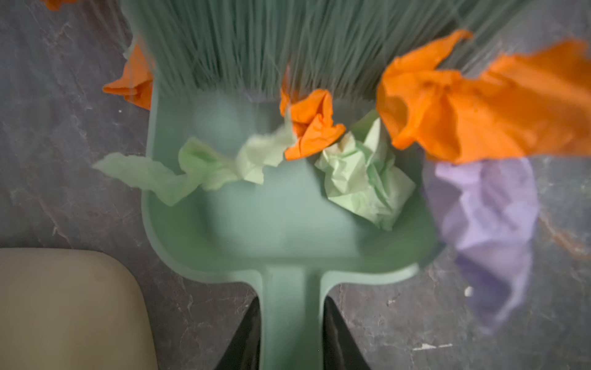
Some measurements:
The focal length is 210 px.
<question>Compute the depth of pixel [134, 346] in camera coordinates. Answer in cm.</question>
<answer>Approximately 14.5cm.</answer>
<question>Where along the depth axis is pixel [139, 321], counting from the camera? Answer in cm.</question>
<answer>15.5cm or so.</answer>
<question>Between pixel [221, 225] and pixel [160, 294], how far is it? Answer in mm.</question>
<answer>It's about 93mm.</answer>
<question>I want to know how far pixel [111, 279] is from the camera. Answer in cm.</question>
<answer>That's 15.0cm.</answer>
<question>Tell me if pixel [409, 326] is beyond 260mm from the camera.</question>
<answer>No</answer>
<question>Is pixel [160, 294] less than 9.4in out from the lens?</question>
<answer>Yes</answer>
